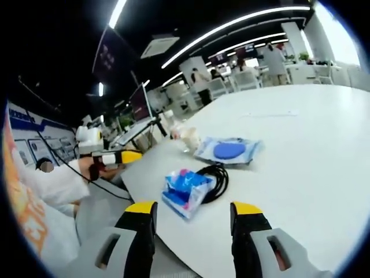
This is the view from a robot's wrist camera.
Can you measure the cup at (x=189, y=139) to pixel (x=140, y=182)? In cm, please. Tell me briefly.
The cup at (x=189, y=139) and pixel (x=140, y=182) are 26.3 cm apart.
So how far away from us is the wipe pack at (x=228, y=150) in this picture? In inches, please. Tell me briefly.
Seen from the camera, the wipe pack at (x=228, y=150) lies at a depth of 14.1 in.
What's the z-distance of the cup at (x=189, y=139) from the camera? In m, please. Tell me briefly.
From the lens, the cup at (x=189, y=139) is about 0.415 m away.
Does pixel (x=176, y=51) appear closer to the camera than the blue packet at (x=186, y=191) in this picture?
No
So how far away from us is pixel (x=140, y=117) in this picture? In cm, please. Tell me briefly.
Pixel (x=140, y=117) appears at a camera distance of 82.5 cm.
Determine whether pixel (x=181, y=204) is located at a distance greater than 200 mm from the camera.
Yes
